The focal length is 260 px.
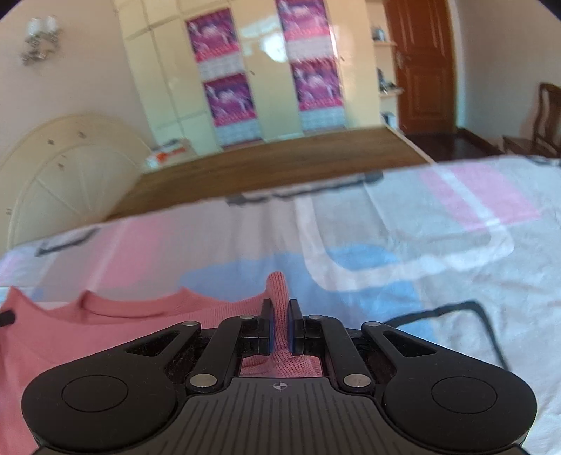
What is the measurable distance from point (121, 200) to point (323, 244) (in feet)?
5.796

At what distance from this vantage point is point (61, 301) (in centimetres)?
30.6

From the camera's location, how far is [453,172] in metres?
0.337

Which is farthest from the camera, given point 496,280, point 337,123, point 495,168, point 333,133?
point 337,123

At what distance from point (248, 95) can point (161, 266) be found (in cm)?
208.7

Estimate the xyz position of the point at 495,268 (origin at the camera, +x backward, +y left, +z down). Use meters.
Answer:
(-0.197, -0.222, 0.027)

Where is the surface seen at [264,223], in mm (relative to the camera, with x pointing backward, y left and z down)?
(-339, 19, -25)

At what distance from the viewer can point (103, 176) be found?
141.4 centimetres

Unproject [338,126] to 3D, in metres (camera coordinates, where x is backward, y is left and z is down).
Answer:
(-2.137, -0.533, -1.038)

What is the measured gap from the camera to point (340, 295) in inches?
9.04

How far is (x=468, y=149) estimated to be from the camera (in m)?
2.082

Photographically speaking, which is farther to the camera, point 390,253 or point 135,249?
point 135,249

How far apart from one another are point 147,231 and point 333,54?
215.4 cm

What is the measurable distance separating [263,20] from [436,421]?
2.374 meters

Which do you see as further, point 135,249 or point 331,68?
point 331,68

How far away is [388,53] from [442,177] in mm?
2578

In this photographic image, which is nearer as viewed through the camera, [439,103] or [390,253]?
[390,253]

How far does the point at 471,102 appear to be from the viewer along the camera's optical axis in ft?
6.636

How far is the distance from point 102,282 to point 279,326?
1.061ft

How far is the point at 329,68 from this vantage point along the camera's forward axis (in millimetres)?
1809

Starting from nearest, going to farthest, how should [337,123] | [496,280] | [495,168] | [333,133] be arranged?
[496,280] < [495,168] < [333,133] < [337,123]

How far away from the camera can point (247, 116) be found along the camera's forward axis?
2.074m

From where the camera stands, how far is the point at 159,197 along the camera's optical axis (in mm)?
1462
